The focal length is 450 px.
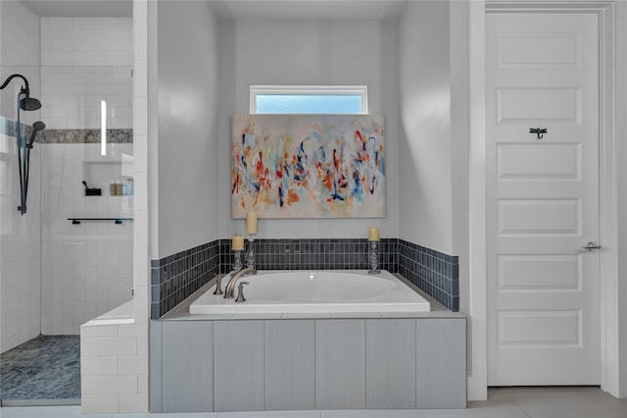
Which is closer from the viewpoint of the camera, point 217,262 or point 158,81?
point 158,81

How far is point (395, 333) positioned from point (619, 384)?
4.42ft

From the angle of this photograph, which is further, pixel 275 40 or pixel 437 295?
pixel 275 40

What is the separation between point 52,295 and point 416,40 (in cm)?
274

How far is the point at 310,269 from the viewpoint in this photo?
350cm

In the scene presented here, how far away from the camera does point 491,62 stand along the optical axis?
8.49ft

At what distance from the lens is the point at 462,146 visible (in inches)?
94.5

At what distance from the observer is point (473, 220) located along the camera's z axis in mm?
2402

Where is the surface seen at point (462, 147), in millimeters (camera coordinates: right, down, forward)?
(803, -329, 2400)

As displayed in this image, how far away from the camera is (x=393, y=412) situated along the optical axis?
2.24 meters

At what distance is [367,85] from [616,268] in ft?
6.86

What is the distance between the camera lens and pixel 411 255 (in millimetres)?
3121

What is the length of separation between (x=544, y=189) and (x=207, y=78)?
229cm

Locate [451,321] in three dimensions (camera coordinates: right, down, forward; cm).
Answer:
(70, 57, 228)

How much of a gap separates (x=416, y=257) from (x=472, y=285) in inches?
24.9

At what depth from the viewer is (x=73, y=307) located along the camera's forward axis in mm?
2531

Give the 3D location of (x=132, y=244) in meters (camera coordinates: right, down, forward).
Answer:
(-0.96, 0.19, 2.36)

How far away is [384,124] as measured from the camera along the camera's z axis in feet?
11.5

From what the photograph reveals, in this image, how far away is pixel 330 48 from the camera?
11.5 feet

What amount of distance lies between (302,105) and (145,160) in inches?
63.9
